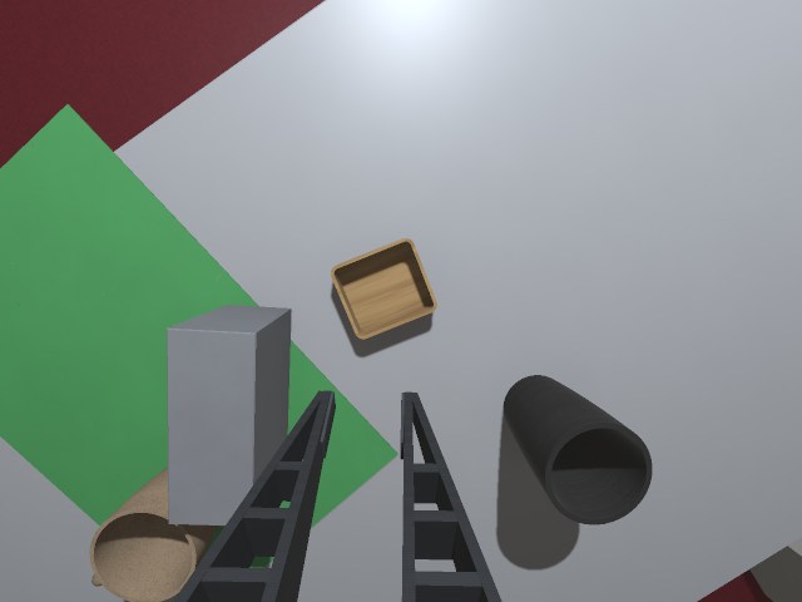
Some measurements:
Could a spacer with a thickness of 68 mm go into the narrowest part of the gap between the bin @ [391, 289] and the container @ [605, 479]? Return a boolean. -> true
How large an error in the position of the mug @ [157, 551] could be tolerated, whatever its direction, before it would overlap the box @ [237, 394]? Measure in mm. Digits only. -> 13
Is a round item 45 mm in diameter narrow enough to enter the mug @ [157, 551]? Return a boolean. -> true
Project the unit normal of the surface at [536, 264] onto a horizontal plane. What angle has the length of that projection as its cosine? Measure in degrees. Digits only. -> 90
